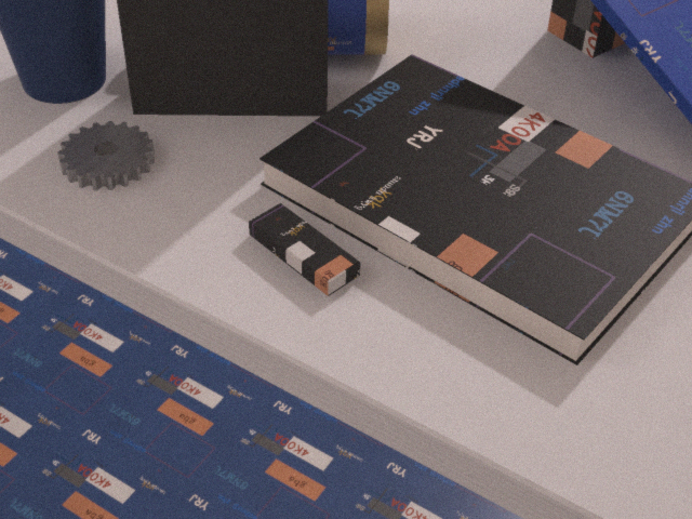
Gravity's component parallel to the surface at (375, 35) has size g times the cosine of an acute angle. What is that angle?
6 deg

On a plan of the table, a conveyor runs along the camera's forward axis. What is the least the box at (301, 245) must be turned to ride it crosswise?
47 deg

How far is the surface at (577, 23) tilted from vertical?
0 deg

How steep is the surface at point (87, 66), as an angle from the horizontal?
83 deg

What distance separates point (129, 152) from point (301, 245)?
5.4 in

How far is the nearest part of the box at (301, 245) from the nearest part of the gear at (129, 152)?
3.3 in

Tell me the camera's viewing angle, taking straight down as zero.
46 deg

